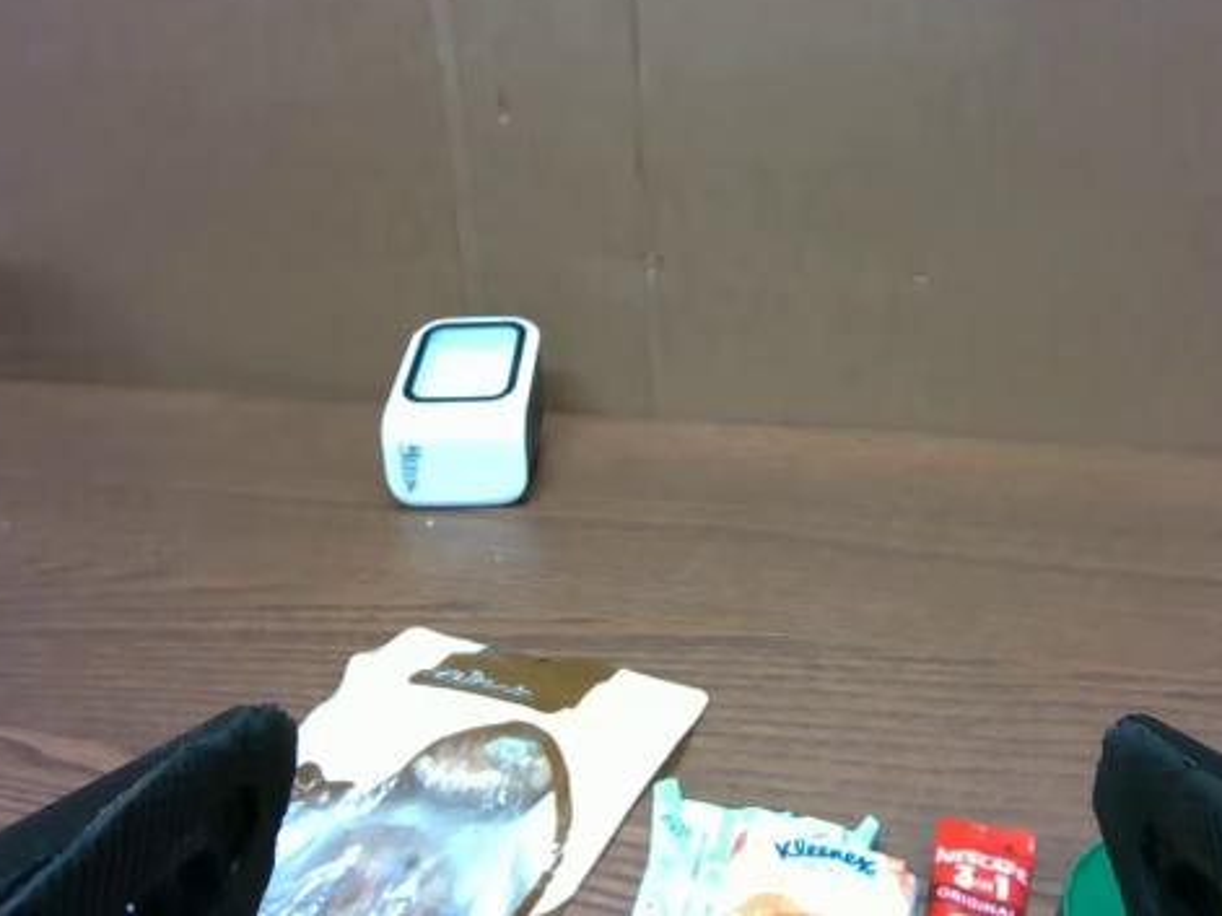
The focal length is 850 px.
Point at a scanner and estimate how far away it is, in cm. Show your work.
Pixel: (460, 408)
Edges: (382, 412), (538, 412)
Apparent size = 538 - 382 = 156 px
Physical size ≈ 9.5 cm
Depth = focal length * physical size / apparent size = 850 * 9.5 / 156 = 51.8 cm
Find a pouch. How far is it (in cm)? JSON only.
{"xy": [486, 787], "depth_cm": 32.4}
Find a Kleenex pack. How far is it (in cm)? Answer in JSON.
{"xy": [769, 860], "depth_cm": 26.7}
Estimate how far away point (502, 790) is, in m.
0.324
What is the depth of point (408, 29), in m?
0.576
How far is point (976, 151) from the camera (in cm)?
52.8
